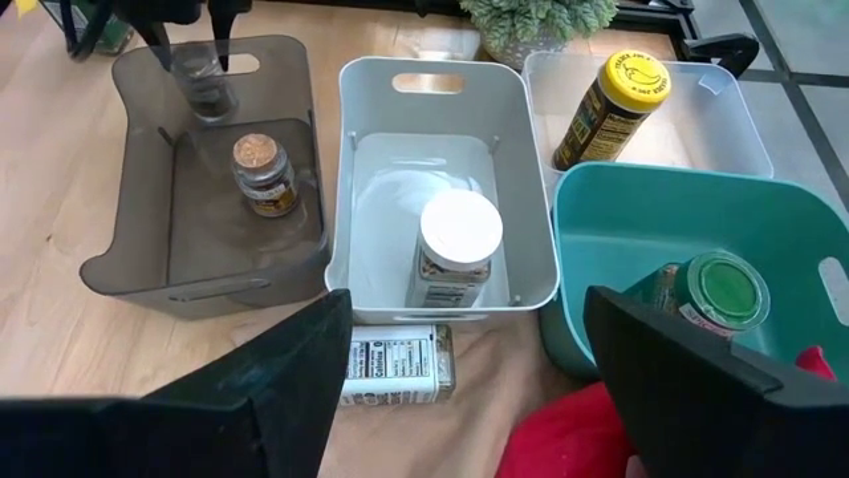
1. Measure the width of the yellow-lid jar @ (609, 108) from the image. Reply in plain English.
Around 4.7cm, I'd say.
2. How long is it, the yellow-lid jar @ (609, 108)? Reply in plain English.
I make the yellow-lid jar @ (609, 108) about 11.2cm.
3. Estimate the camera's range to the green-lid jar @ (718, 295). Reply in plain English.
That's 22.7cm.
4. Next: the yellow-lid jar @ (609, 108) or the white-lid jar @ (457, 250), which is closer to the camera? Reply in plain English.
The closer one is the white-lid jar.
5. Let me know the depth of the red cloth. Reply in plain English.
Looks like 26.1cm.
